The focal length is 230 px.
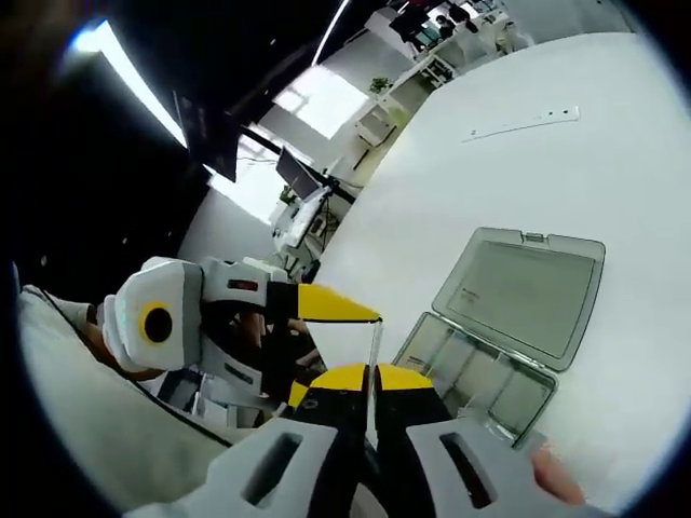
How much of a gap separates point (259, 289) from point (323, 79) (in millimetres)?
5514

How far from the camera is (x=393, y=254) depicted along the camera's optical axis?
44.7 cm

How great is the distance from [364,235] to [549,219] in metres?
0.463

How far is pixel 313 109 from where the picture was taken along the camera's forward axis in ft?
12.936

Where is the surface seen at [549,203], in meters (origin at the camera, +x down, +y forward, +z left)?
(-0.074, 0.207, -0.231)

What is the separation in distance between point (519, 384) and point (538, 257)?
129mm

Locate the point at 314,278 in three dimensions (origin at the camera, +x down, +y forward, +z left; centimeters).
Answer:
(5.5, 76.2, 16.5)

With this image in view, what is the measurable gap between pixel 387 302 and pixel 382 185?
45.5 centimetres

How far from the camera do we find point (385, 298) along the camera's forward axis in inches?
15.48

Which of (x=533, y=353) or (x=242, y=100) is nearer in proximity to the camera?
(x=533, y=353)

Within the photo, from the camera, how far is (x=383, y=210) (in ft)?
1.941

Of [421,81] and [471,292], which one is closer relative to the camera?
[471,292]

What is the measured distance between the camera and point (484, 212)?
30.0 centimetres

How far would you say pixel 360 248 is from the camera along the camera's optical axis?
1.933 feet

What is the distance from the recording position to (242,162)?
3.598 m

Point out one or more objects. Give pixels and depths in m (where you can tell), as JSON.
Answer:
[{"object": "divider", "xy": [373, 351]}, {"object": "white table", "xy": [518, 173], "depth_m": 0.268}, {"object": "case", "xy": [518, 302], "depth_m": 0.185}]

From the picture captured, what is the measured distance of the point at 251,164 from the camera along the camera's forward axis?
3668 mm

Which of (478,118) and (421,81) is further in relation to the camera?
(421,81)
